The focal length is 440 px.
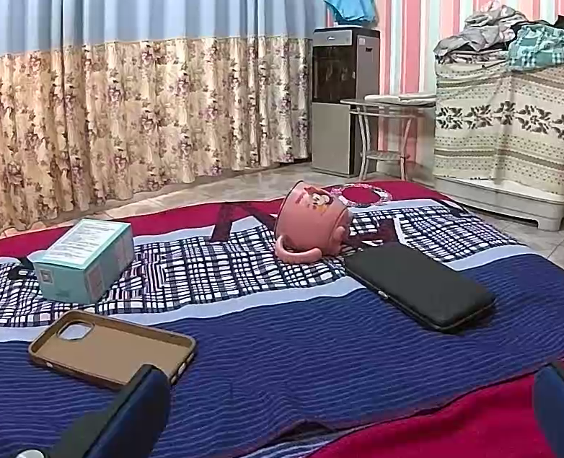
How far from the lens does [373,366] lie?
0.32 metres

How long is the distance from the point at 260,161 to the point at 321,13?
1.22 m

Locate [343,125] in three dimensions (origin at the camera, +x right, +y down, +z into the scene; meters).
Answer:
(0.402, -0.694, 2.920)

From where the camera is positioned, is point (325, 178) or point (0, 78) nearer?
point (0, 78)

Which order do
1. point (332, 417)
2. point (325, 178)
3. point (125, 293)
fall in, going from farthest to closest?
point (325, 178) → point (125, 293) → point (332, 417)

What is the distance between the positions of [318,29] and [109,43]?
154.3 cm

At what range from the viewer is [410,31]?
2.69m

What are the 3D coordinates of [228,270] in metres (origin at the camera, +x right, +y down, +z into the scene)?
(-0.058, 0.045, 0.486)

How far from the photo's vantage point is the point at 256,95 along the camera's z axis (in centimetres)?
294.9

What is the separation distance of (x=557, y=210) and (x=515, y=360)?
1.94 metres

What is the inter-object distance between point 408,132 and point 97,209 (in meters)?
1.98

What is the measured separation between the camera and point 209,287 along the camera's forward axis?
0.46 metres

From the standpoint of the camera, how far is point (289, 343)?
357 millimetres

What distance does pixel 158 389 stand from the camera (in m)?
0.10

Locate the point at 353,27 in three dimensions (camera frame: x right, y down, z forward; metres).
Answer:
(0.434, -1.344, 2.722)

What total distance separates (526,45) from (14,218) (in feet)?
8.95

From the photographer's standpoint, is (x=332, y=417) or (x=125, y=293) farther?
(x=125, y=293)

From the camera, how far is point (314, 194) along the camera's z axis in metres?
0.51

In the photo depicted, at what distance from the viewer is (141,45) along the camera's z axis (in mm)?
2372

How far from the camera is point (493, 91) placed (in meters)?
1.93

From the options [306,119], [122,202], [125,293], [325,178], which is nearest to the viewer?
[125,293]

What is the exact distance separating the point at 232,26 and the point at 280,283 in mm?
2645

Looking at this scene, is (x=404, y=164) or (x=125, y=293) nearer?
(x=125, y=293)
